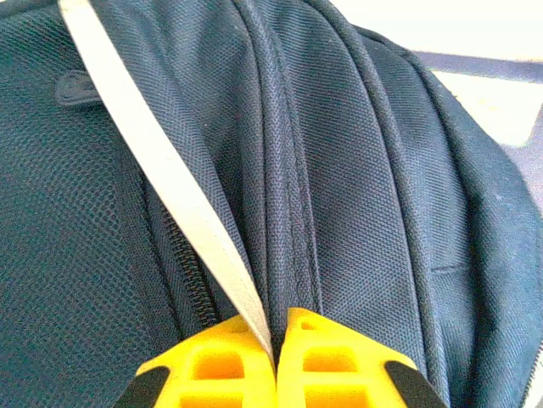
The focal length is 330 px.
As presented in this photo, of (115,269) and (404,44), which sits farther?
(404,44)

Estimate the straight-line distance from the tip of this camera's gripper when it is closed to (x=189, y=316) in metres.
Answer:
0.03

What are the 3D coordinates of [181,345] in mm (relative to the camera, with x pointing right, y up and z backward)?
(-19, -30, -71)

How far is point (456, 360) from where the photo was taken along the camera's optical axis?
0.391 feet

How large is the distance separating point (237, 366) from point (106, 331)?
0.05 m

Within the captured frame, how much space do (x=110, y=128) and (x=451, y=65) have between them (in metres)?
0.49

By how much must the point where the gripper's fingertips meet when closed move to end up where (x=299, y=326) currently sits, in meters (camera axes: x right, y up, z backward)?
(0.005, 0.005, 0.014)

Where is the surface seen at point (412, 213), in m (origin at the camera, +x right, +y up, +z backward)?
(0.043, -0.003, -0.103)

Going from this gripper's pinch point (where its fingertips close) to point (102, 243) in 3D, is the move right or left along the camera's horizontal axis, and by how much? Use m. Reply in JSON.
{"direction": "left", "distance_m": 0.052}

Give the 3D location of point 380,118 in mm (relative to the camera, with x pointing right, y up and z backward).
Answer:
(35, 28, -108)

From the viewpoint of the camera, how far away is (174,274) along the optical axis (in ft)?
0.31

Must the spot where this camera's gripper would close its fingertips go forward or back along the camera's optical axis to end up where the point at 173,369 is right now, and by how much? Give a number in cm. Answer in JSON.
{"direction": "back", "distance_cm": 3.1}

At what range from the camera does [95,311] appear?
0.321ft

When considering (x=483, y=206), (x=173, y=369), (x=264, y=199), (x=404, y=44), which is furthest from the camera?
(x=404, y=44)

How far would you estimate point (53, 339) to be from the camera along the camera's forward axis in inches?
3.88

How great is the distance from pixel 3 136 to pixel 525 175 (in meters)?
0.56

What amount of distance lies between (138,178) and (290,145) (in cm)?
4.6

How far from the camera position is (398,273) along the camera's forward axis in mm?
99

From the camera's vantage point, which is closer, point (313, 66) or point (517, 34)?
point (313, 66)

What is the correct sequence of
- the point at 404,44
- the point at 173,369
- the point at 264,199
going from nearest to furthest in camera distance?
the point at 173,369
the point at 264,199
the point at 404,44

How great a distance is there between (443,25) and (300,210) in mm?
498

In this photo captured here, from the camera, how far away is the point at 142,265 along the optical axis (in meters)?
0.10

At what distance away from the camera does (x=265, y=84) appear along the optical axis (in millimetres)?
97

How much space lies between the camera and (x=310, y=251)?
0.10 meters

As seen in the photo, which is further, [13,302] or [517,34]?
[517,34]

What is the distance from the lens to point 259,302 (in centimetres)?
8.2

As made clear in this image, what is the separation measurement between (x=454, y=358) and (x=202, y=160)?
0.11 m
